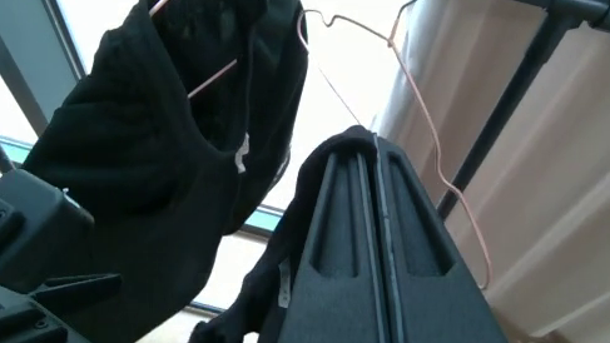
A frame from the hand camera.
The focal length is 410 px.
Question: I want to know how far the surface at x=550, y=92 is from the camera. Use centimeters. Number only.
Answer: 60.7

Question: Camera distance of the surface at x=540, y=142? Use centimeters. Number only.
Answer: 67.6

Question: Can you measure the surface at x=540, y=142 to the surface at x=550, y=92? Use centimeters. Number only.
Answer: 10.5

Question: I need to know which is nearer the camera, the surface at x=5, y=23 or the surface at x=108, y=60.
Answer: surface at x=108, y=60

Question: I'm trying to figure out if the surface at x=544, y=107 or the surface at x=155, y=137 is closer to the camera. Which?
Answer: surface at x=155, y=137

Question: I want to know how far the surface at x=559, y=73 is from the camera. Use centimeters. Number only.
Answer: 58.4

